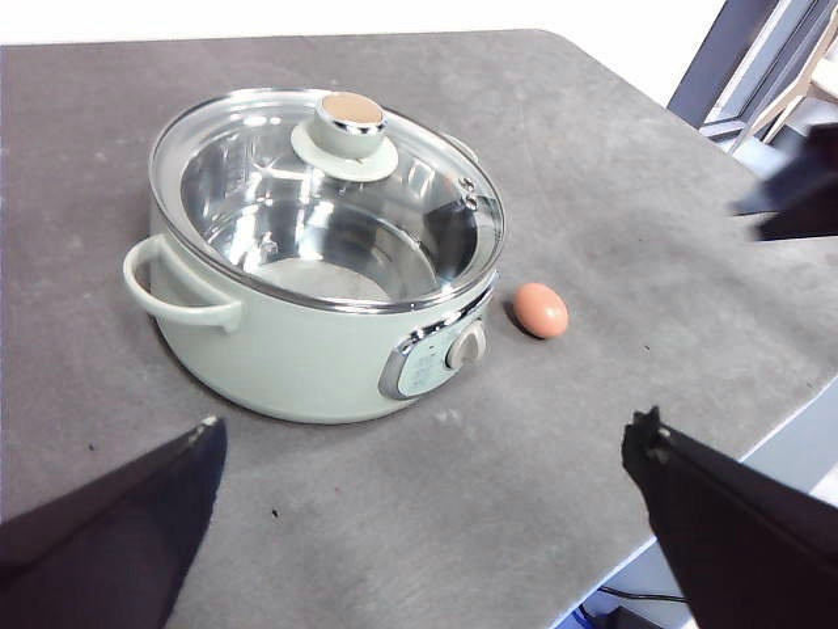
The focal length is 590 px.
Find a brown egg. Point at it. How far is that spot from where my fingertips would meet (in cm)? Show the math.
Where the fingertips would meet: pixel (428, 435), depth ≈ 13.3 cm
Brown egg: pixel (540, 308), depth ≈ 54.9 cm
Forward = object depth - fingertip depth = 54.9 - 13.3 = 41.6 cm
Right of the fingertips ≈ 10.3 cm
Down from the fingertips ≈ -3.3 cm
Straight-line distance = √(forward² + right² + down²) = √(41.6² + 10.3² + (-3.3)²) = 43.0 cm
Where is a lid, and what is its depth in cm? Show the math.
Location: (327, 173)
Opposite edges: (150, 181), (502, 218)
Size in the image = √((502 - 150)² + (218 - 181)²) = 354 px
Actual size ≈ 23.7 cm
Distance from the camera = focal length · actual size / size in the image = 590 · 23.7 / 354 = 39.5 cm
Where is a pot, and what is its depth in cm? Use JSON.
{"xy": [321, 249], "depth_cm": 53.7}
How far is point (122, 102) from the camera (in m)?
0.65
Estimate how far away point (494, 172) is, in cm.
75.5
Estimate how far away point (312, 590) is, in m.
0.36
